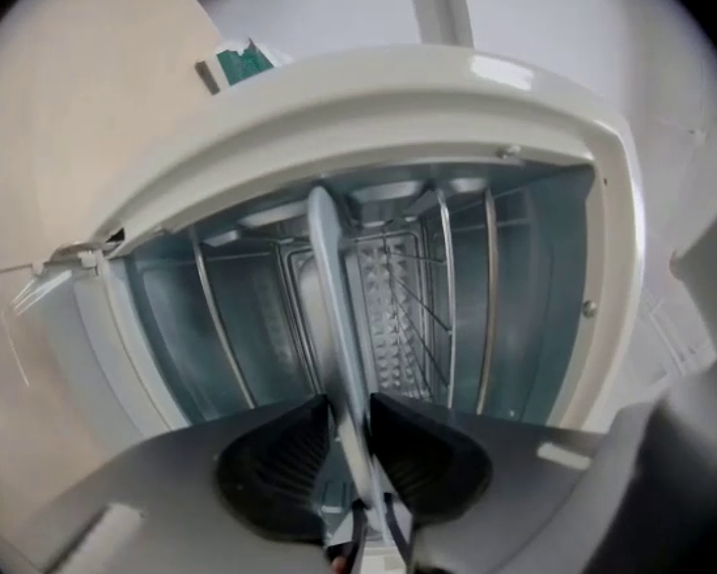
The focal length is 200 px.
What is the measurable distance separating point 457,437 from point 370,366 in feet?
0.962

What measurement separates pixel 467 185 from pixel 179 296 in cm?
17.3

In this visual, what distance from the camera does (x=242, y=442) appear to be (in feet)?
0.136

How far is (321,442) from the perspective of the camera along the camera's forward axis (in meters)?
0.082

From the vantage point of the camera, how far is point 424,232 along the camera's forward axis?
0.916 ft

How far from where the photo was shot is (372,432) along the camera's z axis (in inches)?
3.53

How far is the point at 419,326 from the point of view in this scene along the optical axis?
307mm

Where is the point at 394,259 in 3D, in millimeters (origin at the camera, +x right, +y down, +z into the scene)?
(54, -41, 293)

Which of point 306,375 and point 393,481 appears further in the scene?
point 306,375

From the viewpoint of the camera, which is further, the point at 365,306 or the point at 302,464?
the point at 365,306

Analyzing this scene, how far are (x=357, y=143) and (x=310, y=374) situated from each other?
0.331 meters

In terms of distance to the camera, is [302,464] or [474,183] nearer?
[302,464]

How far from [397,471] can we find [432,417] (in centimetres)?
4.0

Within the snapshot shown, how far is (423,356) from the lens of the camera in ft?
1.032

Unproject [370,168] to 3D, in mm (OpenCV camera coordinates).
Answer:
(5, -46, 71)

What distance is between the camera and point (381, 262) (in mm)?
294

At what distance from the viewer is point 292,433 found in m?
0.061

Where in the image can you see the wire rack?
[428,302]

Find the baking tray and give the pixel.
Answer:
(323, 271)
